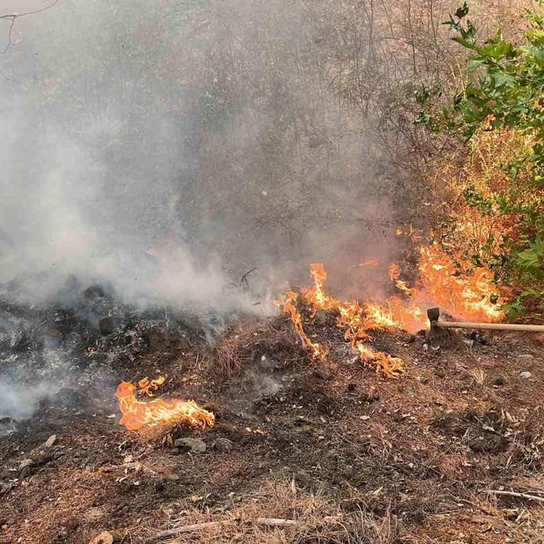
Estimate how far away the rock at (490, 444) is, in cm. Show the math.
Edge pixels: (468, 446), (508, 442)
Real span ≈ 31.2 cm
Apparent span = √((508 - 468)² + (446 - 442)²) = 40 px
Focal length ≈ 540 px
Distance from the camera = focal length · real span / apparent span = 540 · 31.2 / 40 = 421.2 cm
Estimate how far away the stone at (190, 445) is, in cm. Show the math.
Edge pixels: (173, 442), (207, 447)
Real span ≈ 25.6 cm
Apparent span = √((207 - 173)² + (447 - 442)²) = 34 px
Distance from the camera = focal length · real span / apparent span = 540 · 25.6 / 34 = 406.6 cm
